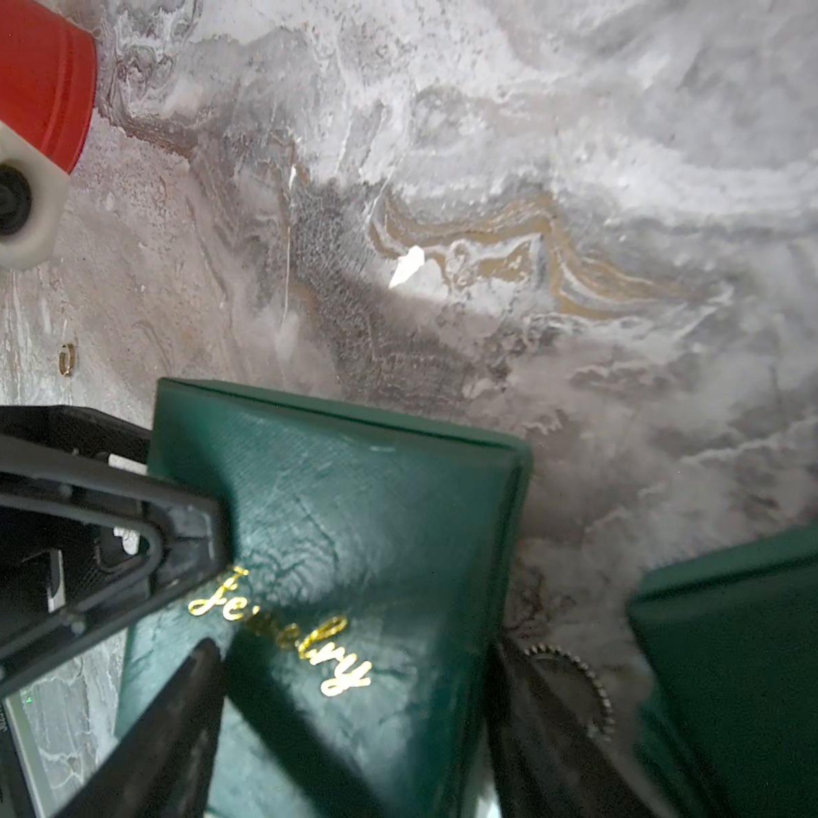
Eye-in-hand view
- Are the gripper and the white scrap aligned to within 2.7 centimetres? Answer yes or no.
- no
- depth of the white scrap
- 12.8 centimetres
